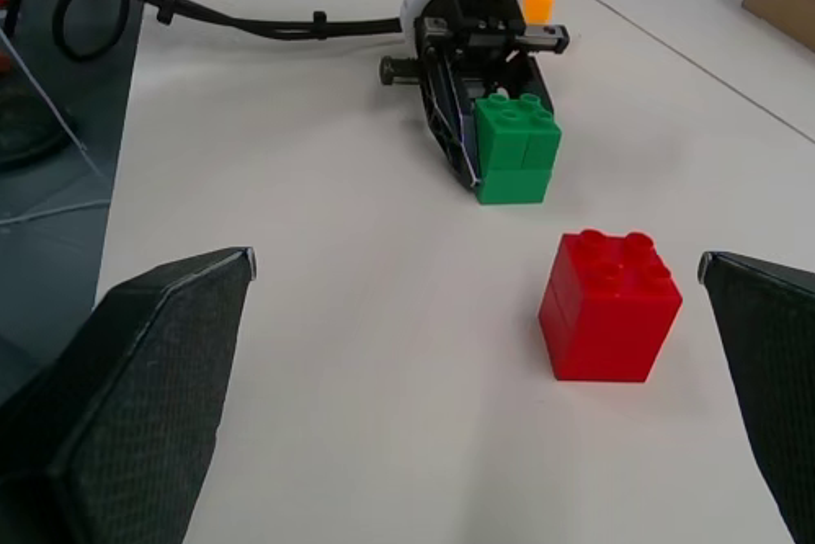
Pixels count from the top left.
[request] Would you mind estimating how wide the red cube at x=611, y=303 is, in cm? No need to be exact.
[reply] About 5 centimetres.
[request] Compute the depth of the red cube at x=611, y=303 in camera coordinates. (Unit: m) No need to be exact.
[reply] 0.19 metres.
